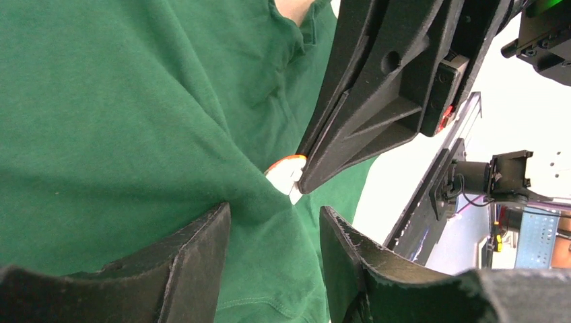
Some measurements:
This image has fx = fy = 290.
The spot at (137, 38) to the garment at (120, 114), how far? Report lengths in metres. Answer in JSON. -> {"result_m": 0.040}
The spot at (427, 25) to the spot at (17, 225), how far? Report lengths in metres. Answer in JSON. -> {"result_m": 0.190}
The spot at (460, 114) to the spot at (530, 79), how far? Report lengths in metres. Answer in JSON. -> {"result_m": 0.184}
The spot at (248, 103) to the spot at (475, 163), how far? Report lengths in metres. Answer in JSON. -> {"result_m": 0.498}
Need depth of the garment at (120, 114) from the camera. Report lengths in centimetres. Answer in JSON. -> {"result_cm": 14.4}
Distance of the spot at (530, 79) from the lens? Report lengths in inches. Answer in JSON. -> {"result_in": 25.4}
